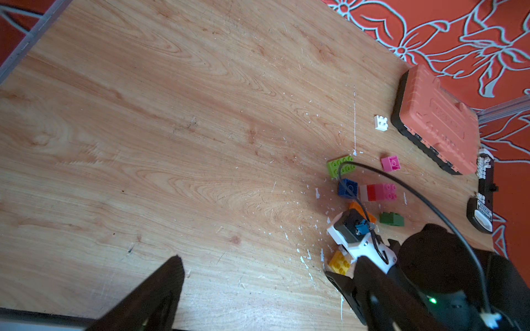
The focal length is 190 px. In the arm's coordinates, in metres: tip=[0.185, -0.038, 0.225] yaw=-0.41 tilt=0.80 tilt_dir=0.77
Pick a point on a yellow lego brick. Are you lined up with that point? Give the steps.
Yellow lego brick: at (339, 264)
Spot straight below the gripper: (217, 229)
Gap right in the image ~ 0.212 m
Gap up in the image ~ -0.062 m
Image right, in the arm's axes = (cos(yaw), sin(yaw)) = (cos(-0.41), sin(-0.41)) = (0.917, -0.399)
Image up, in the arm's axes = (-sin(yaw), cos(yaw)) = (0.399, 0.917)
Move = gap right * image right + gap up * image up = 0.212 * (0.917, -0.399) + (-0.062) * (0.399, 0.917) = (0.170, -0.141) m
New position = tip + move = (0.185, -0.038) + (0.170, -0.141) = (0.355, -0.179) m
Length of the move = sqrt(0.170**2 + (-0.141)**2) = 0.221 m
Lined up (within 0.02 m)? 0.221 >= 0.02, so no
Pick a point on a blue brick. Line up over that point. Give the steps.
Blue brick: at (352, 185)
Spot straight below the gripper: (217, 229)
Gap right in the image ~ 0.260 m
Gap up in the image ~ 0.072 m
Image right, in the arm's axes = (cos(yaw), sin(yaw)) = (cos(-0.41), sin(-0.41)) = (0.917, -0.399)
Image up, in the arm's axes = (-sin(yaw), cos(yaw)) = (0.399, 0.917)
Move = gap right * image right + gap up * image up = 0.260 * (0.917, -0.399) + 0.072 * (0.399, 0.917) = (0.267, -0.038) m
New position = tip + move = (0.185, -0.038) + (0.267, -0.038) = (0.452, -0.076) m
Length of the move = sqrt(0.267**2 + (-0.038)**2) = 0.270 m
Lined up before moving (within 0.02 m)? 0.270 >= 0.02, so no
